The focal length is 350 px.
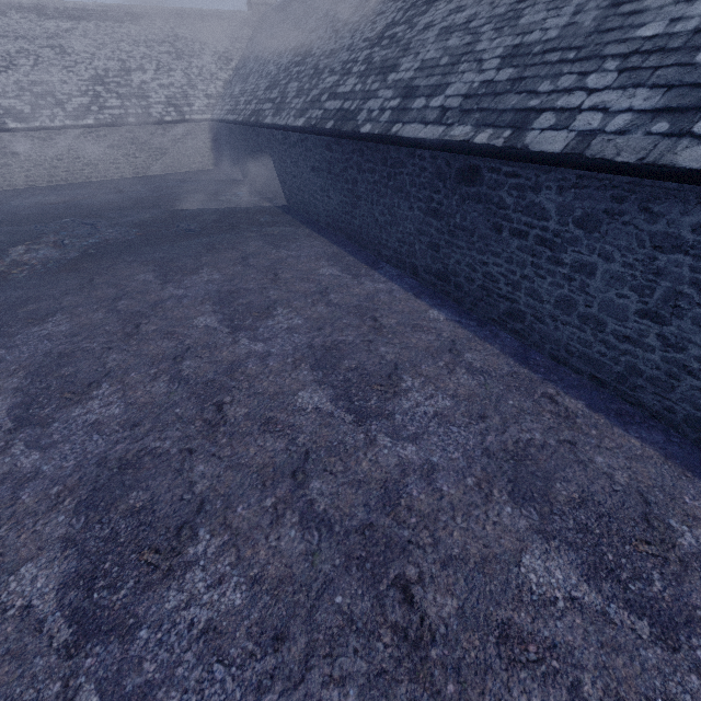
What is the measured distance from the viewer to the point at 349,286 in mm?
8156

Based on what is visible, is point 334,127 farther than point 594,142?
Yes

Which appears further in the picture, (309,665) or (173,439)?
(173,439)

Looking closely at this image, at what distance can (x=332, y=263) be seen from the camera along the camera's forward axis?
30.7 feet

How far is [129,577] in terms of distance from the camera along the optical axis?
323cm

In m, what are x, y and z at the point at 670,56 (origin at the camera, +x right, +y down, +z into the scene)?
(3.68, -3.38, 4.02)

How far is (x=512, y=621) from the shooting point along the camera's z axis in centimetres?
287

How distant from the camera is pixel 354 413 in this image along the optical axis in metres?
4.84

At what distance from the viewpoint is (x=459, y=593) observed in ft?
10.00

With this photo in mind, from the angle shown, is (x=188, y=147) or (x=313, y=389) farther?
(x=188, y=147)

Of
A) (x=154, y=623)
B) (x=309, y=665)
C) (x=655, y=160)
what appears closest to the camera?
(x=309, y=665)

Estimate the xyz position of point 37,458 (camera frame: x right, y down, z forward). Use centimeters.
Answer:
(-391, 135, 438)

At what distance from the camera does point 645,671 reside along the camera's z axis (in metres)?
2.60

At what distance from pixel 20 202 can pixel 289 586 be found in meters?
22.9

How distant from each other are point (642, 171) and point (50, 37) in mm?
32100

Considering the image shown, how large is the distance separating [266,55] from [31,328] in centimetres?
1959

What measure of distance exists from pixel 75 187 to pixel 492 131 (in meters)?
23.6

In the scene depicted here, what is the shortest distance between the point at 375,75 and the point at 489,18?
3145mm

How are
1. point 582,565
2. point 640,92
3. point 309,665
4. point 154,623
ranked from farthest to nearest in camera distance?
point 640,92 > point 582,565 > point 154,623 > point 309,665

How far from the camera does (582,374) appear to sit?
527 centimetres

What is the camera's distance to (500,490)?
3.83 m

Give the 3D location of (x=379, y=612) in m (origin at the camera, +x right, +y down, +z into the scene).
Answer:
(0.24, 2.21, 2.95)

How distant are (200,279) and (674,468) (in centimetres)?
933
